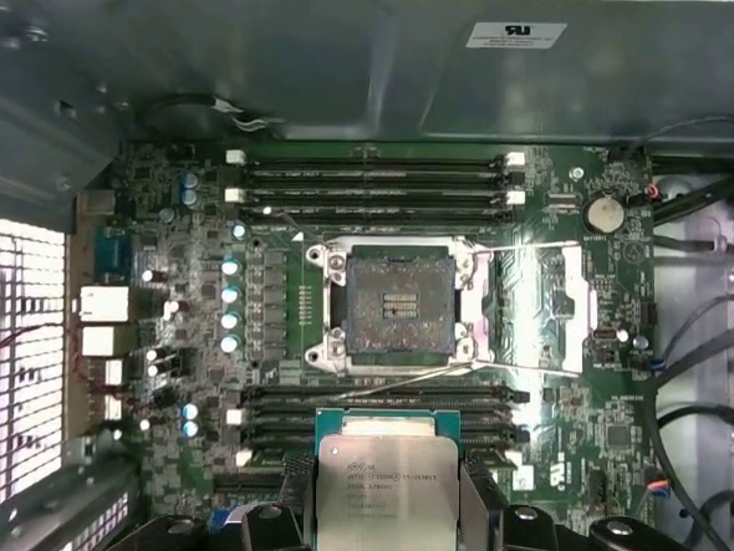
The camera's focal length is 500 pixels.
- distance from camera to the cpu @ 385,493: 15.0 cm
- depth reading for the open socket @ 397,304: 27.0 cm
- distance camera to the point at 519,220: 26.0 cm
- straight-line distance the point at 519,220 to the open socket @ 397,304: 7.8 cm
